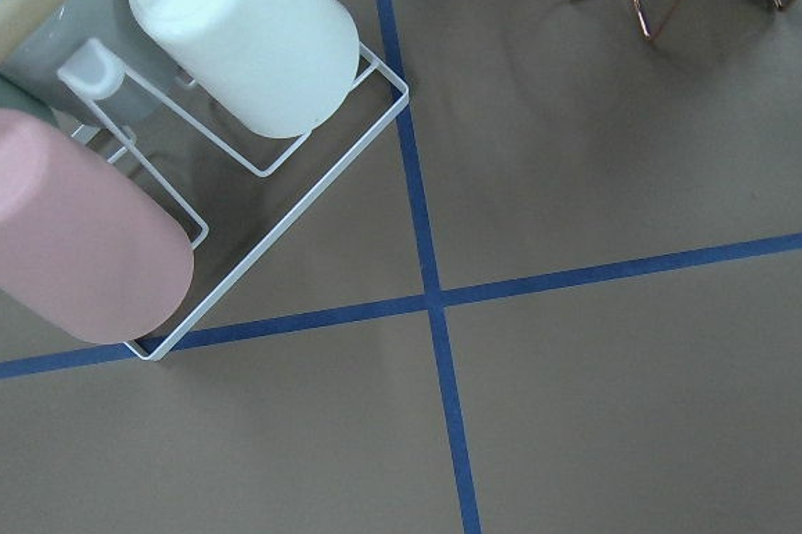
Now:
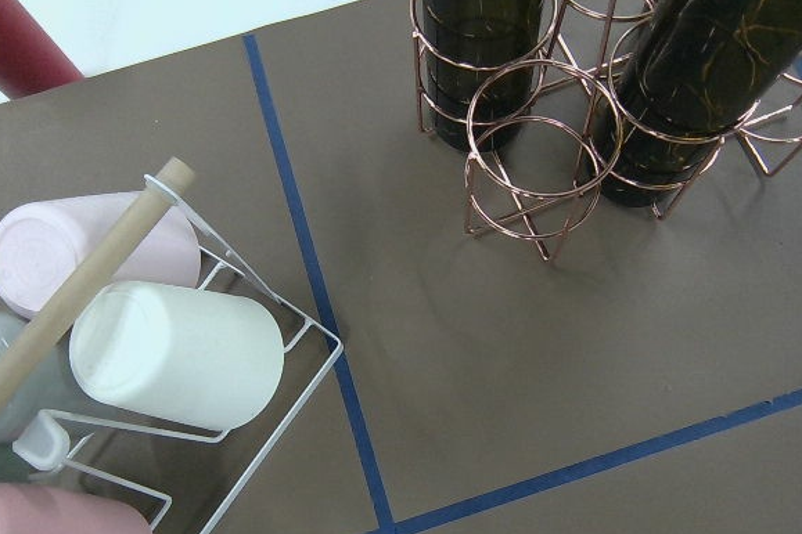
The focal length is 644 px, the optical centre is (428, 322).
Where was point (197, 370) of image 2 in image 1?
[272, 26]
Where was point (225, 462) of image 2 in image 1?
[267, 204]
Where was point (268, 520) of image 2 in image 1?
[307, 269]
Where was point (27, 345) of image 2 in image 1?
out of view
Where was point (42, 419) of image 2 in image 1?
[93, 46]
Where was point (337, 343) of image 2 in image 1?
[402, 93]
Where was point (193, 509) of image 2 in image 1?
[229, 246]
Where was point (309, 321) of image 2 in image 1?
[375, 63]
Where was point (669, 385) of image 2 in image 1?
[757, 192]
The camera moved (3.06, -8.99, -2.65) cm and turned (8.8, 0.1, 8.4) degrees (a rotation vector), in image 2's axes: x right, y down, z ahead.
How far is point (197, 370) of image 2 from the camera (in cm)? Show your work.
Same point in image 1: (272, 26)
Lens distortion: small
Without the rotation = (272, 26) rotated by (-8.8, -0.1, -8.4) degrees = (247, 162)
Shift in y = 162 - 370 = -208 px
Pixels from centre = 162 - 322 = -160 px
Depth = (focal length · move down - pixels from centre · move ahead) / shift = (644 · (-8.99) - (-160) · (-2.65)) / (-208) = (-5789.56 - 424) / (-208) = -6213.56 / (-208) = 29.9 cm
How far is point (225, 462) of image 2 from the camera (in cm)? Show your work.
Same point in image 1: (267, 204)
Lens distortion: small
Without the rotation = (267, 204) rotated by (-8.8, -0.1, -8.4) degrees = (260, 328)
Shift in y = 328 - 462 = -134 px
Pixels from centre = 328 - 322 = 6 px
Depth = (focal length · move down - pixels from centre · move ahead) / shift = (644 · (-8.99) - 6 · (-2.65)) / (-134) = (-5789.56 - (-15.9)) / (-134) = -5773.66 / (-134) = 43.1 cm
